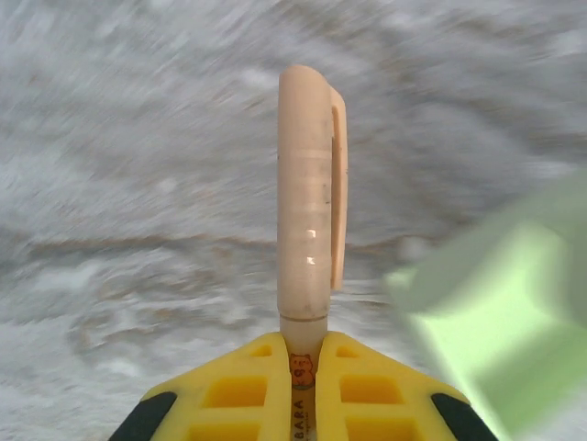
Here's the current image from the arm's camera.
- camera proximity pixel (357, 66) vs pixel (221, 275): pixel (221, 275)
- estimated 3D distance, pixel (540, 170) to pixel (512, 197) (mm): 42
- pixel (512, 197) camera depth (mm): 284
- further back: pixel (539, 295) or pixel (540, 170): pixel (540, 170)
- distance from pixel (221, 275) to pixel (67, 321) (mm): 93
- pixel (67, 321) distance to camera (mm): 210
